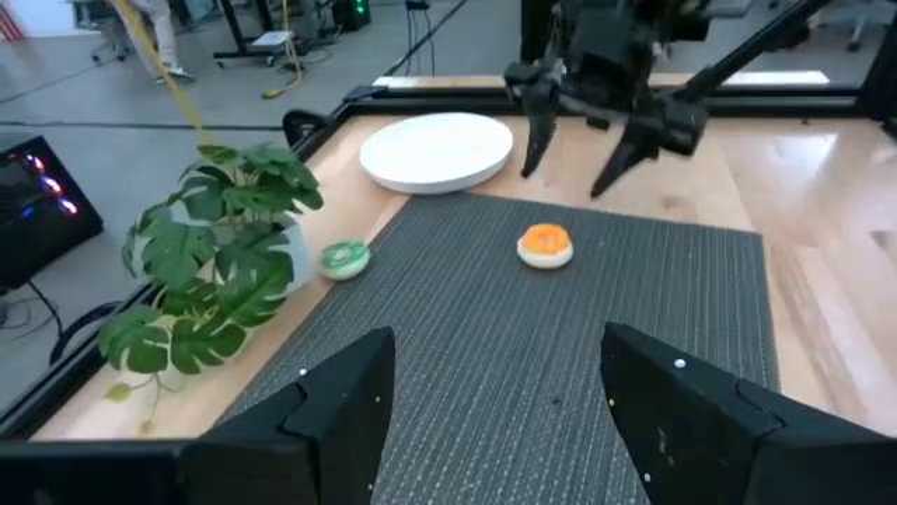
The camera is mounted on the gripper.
(1) Determine whether the potted plant is within 51 centimetres of the end-effector fingertips. Format: JSON
Solution: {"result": true}
(2) quick check: the small green donut left or right of the tool tip
Format: JSON
Solution: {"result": "left"}
(3) What's the along-axis gap between the gripper tips and the small green donut? (in cm) Format: JSON
Solution: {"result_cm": 30.5}
